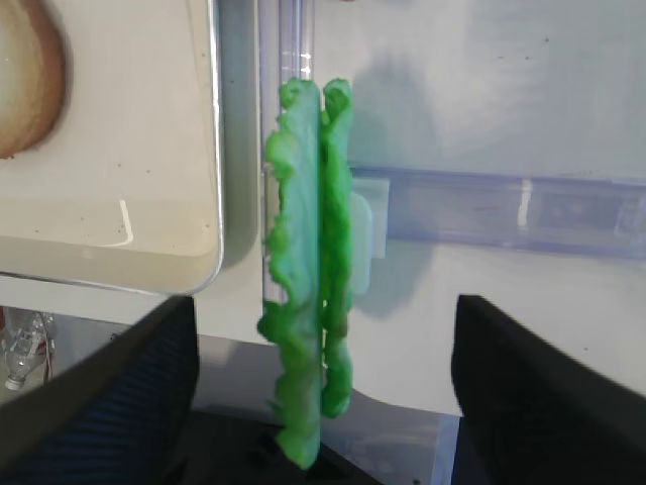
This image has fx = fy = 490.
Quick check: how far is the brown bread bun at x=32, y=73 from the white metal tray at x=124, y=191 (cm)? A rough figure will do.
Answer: 7
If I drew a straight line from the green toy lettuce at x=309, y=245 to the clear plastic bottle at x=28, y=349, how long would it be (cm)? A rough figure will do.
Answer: 113
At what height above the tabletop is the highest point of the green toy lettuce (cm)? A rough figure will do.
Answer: 13
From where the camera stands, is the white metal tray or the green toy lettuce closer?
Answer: green toy lettuce
